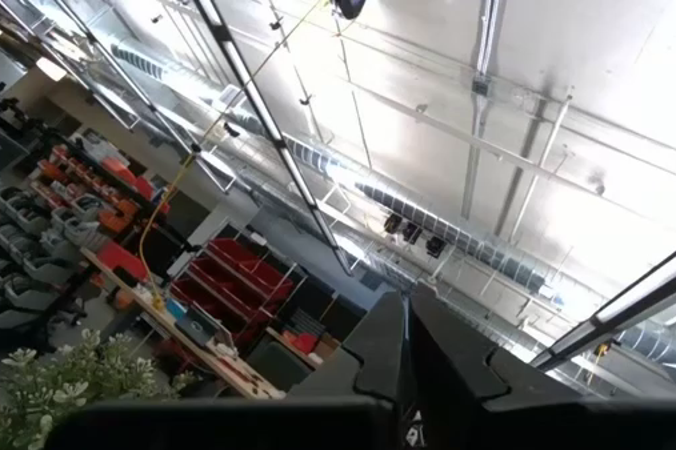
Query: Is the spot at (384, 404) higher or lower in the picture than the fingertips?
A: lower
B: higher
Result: A: lower
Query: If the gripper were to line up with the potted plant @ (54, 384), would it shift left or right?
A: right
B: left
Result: B: left
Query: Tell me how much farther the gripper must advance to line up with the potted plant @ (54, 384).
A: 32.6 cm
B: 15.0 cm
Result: B: 15.0 cm
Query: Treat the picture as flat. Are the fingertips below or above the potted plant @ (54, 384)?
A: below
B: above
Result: B: above
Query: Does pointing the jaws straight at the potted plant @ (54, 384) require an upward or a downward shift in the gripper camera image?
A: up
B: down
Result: B: down
